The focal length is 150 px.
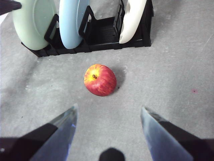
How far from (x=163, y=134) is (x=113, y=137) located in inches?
9.61

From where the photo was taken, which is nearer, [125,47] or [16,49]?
[125,47]

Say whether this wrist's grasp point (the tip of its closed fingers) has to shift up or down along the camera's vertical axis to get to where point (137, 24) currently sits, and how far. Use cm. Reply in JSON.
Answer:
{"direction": "up", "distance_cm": 13.7}

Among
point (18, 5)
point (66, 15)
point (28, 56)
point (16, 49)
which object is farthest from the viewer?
point (16, 49)

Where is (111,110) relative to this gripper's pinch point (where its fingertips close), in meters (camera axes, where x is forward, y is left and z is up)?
(0.213, -0.004, -0.045)

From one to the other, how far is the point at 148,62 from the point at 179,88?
0.096 metres

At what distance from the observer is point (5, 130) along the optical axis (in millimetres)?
439

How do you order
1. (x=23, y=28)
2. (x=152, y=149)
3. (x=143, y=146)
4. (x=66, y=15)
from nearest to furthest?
(x=152, y=149)
(x=143, y=146)
(x=66, y=15)
(x=23, y=28)

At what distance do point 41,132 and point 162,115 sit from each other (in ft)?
0.857

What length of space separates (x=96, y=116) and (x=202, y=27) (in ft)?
1.065

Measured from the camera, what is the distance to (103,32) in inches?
18.44

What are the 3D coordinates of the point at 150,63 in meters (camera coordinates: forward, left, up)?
(0.363, -0.099, 0.039)

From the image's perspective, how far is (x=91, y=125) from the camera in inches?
13.72

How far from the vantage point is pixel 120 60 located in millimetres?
402

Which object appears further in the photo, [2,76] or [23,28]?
[2,76]

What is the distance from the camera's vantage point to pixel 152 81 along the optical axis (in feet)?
1.117

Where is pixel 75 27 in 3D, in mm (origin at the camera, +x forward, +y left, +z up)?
(374, 83, 130)

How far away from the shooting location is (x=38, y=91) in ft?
1.515

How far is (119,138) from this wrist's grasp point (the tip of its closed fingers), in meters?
0.202

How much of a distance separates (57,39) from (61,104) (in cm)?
22.8

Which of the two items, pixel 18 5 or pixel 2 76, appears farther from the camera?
pixel 2 76

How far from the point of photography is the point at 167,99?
12.20 inches

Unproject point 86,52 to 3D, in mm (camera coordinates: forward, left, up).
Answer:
(466, 73, 84)

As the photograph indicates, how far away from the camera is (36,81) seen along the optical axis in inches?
19.16

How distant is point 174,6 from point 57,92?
1.323 feet

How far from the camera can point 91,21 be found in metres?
0.479

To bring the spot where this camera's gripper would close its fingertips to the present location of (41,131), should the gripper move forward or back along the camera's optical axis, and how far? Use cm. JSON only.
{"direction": "back", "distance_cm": 4.9}
